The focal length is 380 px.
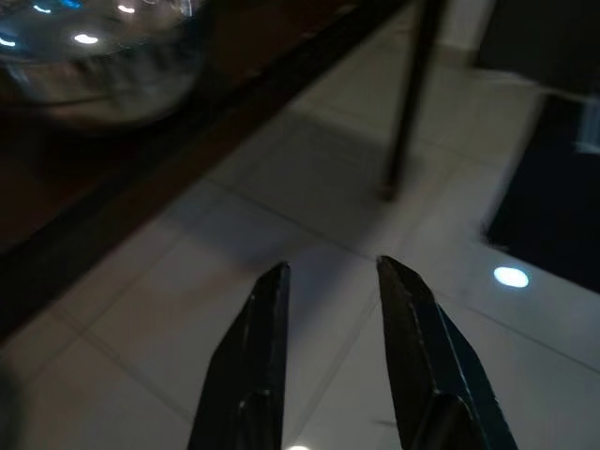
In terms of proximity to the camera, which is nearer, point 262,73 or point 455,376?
point 455,376

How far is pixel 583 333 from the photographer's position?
84.0 centimetres

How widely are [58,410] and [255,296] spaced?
96.7 cm

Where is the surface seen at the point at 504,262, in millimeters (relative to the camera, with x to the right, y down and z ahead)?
(480, 92, 935)

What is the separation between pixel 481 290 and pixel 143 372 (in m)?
0.777

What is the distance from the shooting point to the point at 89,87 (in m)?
0.263

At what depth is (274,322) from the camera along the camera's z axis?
83 millimetres

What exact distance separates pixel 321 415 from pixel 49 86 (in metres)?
0.695

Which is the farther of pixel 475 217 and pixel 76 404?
pixel 475 217

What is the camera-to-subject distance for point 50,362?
87.1 cm

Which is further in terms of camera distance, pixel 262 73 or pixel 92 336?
pixel 92 336

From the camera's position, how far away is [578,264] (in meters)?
0.931

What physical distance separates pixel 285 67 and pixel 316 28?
0.073m

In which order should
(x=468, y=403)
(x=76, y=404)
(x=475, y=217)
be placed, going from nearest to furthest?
(x=468, y=403) → (x=76, y=404) → (x=475, y=217)

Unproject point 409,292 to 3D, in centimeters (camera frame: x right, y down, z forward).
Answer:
(2.4, 1.6, 8.8)

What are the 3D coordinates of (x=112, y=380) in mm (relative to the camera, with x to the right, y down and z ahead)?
(-421, 337, 828)

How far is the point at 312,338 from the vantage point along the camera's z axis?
83.1 cm

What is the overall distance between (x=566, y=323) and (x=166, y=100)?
93.3 cm

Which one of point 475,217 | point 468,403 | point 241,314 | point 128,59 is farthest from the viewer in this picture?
point 475,217

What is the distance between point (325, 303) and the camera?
0.877 m

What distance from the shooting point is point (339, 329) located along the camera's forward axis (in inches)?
33.09

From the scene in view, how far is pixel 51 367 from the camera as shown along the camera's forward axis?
86.6 centimetres

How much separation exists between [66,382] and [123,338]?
0.143 m
